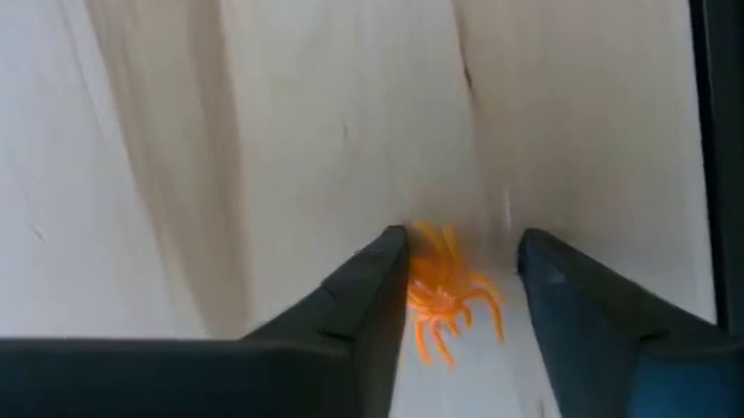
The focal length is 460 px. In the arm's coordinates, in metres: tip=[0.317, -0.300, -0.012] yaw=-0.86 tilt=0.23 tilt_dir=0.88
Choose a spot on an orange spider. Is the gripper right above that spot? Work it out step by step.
Orange spider: pixel (444, 283)
Going straight down, the gripper lands at: (472, 252)
Offset right in the picture ≈ -0.007 m
Offset up in the picture ≈ -0.006 m
Picture right, in the arm's axes = (cos(yaw), sin(yaw)) = (cos(-0.86), sin(-0.86)) = (0.652, -0.758)
Picture up, in the arm's axes = (-sin(yaw), cos(yaw)) = (0.758, 0.652)
Move = offset right × picture right + offset up × picture up = -0.007 × (0.652, -0.758) + (-0.006) × (0.758, 0.652) = (-0.009, 0.001) m
Goal = tip + move = (0.317, -0.300) + (-0.009, 0.001) = (0.308, -0.299) m
Distance to move = √((-0.009)² + 0.001²) = 0.009 m
Lined up (within 0.02 m)? 0.009 < 0.02, so yes
